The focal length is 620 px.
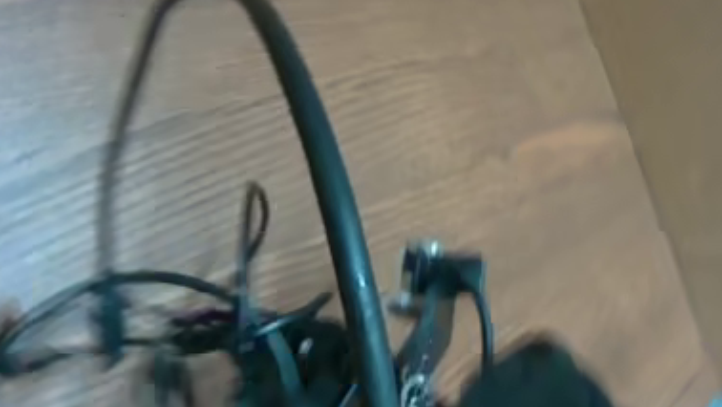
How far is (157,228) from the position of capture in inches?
17.73

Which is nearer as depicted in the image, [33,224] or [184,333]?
[33,224]

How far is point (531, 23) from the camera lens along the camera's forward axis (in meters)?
0.757

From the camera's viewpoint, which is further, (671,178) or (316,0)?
(671,178)

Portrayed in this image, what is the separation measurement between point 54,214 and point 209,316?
0.406 feet

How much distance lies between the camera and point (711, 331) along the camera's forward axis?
0.831 meters

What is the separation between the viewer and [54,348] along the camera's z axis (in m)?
0.399

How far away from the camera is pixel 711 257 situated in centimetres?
79.9

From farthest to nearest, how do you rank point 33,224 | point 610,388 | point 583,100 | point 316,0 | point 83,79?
1. point 583,100
2. point 610,388
3. point 316,0
4. point 83,79
5. point 33,224

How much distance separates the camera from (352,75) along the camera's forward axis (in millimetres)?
580

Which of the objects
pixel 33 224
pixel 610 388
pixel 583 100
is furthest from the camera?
pixel 583 100

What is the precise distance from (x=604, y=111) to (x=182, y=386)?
0.635m

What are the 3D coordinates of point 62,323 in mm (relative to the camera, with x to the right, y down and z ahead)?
(-189, 76, 404)

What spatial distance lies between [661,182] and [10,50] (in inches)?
29.86

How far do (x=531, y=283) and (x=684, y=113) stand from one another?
0.326m

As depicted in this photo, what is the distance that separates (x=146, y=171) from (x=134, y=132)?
29 mm

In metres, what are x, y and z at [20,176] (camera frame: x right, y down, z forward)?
(-0.217, -0.017, 0.409)

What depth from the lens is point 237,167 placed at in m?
0.496

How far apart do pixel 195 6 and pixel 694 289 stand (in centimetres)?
73.3

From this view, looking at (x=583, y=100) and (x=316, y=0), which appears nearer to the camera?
(x=316, y=0)

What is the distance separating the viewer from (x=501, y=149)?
2.217 ft

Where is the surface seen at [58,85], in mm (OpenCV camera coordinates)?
(-204, -80, 433)

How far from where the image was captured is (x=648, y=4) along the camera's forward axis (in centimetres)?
76.3
